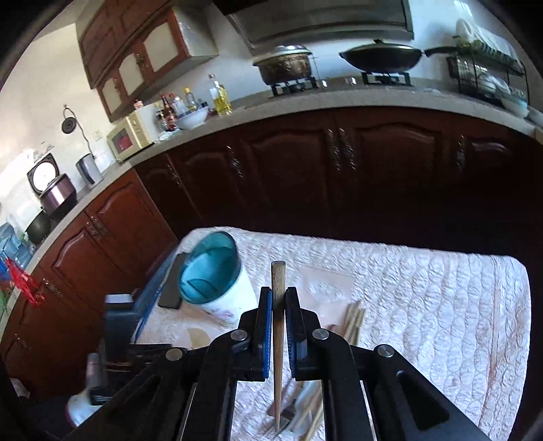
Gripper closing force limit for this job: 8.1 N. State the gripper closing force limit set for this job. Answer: The gripper closing force limit is 8.1 N.
From this vantage point, how far off is the spot at pixel [353, 275]? Answer: 33.6cm
is the pale quilted cover near [424, 305] nearer to camera compared to the wooden chopstick near [278, 305]
Write 1 for yes and 0 for no. Answer: 0
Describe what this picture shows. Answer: A black gripper holds a wooden stick over a table with a patterned white cover, a teal-lined white cup and more sticks, with dark wooden kitchen cabinets and a stove behind.
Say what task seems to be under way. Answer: Handling chopsticks near a cup
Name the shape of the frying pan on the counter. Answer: Round
